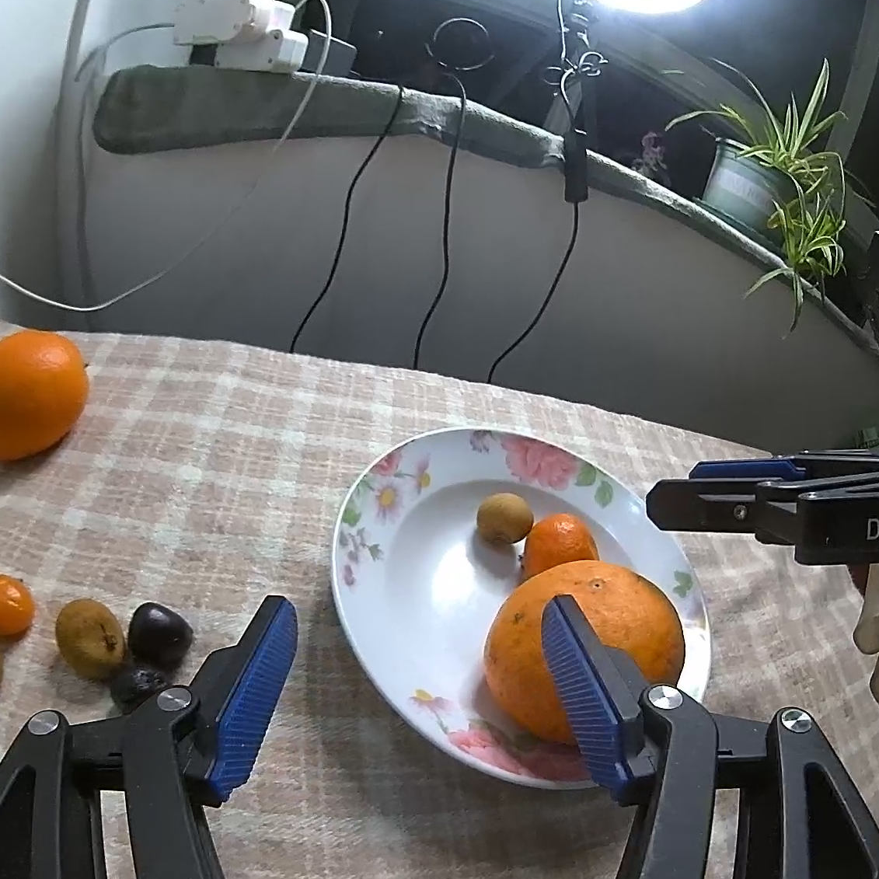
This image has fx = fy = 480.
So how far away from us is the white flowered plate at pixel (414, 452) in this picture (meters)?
It's 0.223 m away.
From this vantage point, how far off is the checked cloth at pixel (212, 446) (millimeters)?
About 233 mm from the camera.
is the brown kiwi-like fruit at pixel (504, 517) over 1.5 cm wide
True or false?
True
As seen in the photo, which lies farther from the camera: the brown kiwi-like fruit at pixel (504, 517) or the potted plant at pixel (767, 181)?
The potted plant is deeper.
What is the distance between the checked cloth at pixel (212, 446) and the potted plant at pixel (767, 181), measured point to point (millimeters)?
Close to 636 mm.
